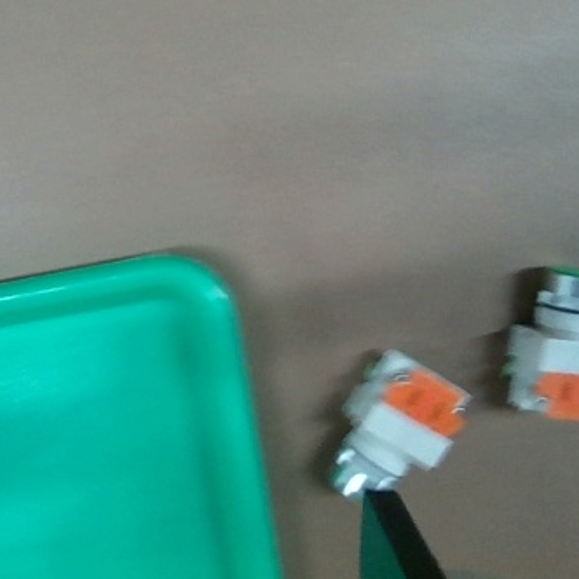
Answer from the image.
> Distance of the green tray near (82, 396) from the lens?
11.9 in
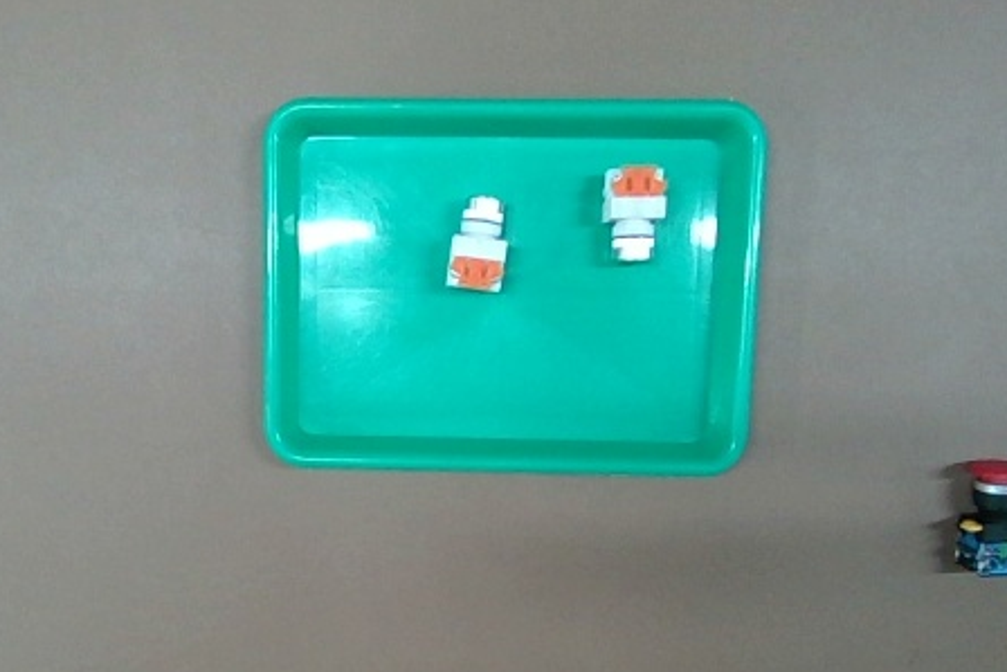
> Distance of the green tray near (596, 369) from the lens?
24.6 in
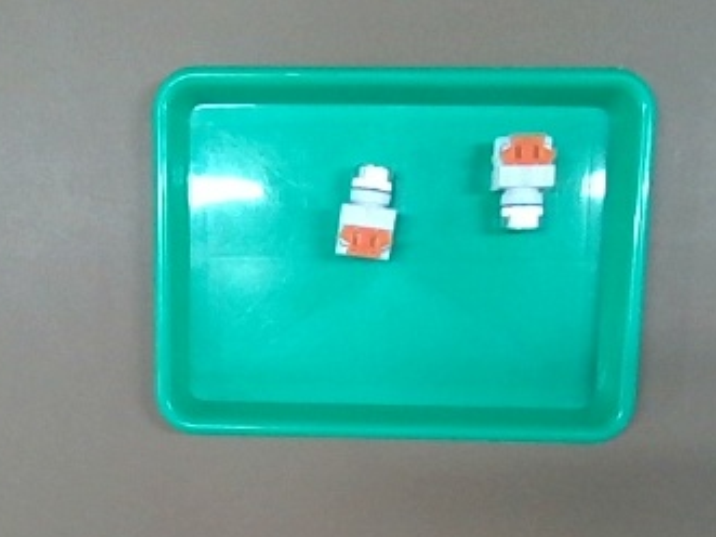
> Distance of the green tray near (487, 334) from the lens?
23.8 in
